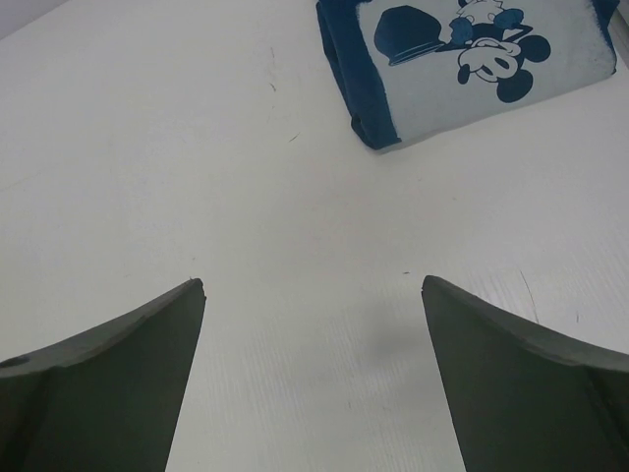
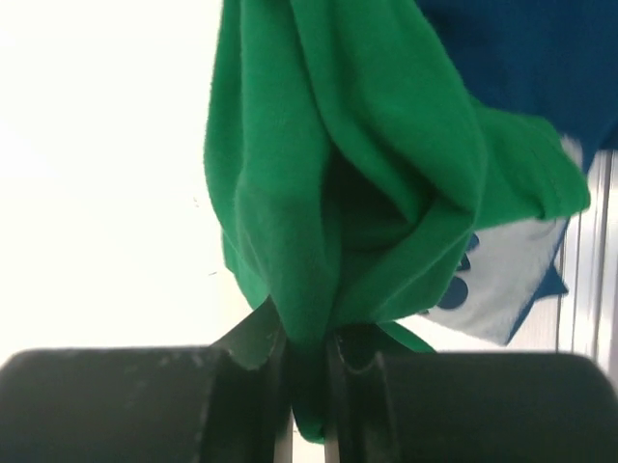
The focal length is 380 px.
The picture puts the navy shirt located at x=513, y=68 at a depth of 23.9 cm.
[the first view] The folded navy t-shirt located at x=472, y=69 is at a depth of 31.1 cm.
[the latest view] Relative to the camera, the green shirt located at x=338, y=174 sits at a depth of 11.0 cm.
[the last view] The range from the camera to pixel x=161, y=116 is 37.2 cm.
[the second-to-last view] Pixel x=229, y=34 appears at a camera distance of 45.4 cm.
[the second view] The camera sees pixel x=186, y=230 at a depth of 38.6 cm.
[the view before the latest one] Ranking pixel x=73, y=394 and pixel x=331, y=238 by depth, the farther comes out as pixel x=331, y=238.
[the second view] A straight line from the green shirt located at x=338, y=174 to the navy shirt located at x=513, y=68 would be 20.2 cm long.
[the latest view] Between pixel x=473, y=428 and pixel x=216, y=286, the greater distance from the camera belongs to pixel x=216, y=286.
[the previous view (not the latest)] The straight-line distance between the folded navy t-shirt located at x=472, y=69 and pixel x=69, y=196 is 46.7 cm.
